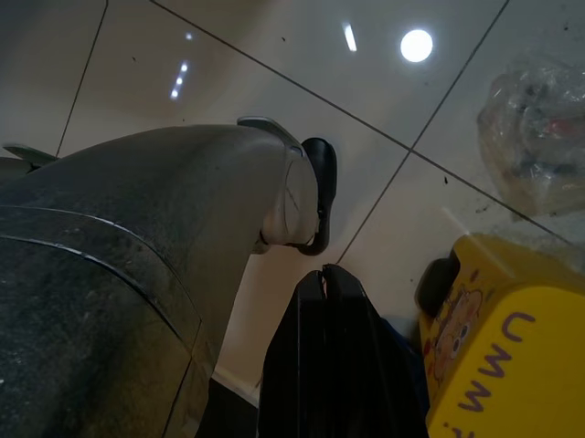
Q: The surface at <554, 73> or the surface at <492, 292>: which one is nearer the camera? Answer in JSON.
A: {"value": "surface at <492, 292>"}
Q: Which object has the greater depth, the surface at <541, 324> or the surface at <254, 48>? Answer in JSON.
A: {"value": "surface at <254, 48>"}
Q: Find how much deeper the surface at <429, 257> is than the surface at <483, 305> in this image. Measure in m. No need to be exact. Answer in JSON.
A: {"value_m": 0.24}
Q: How far apart are the surface at <429, 257> and the surface at <492, 292> in real space, point to point (m)? No need to be exact. Answer in JSON.
A: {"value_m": 0.25}
Q: Give me the range from the camera to the surface at <414, 279>. Measure in m. No need to be exact. Answer in JSON.
A: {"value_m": 0.64}
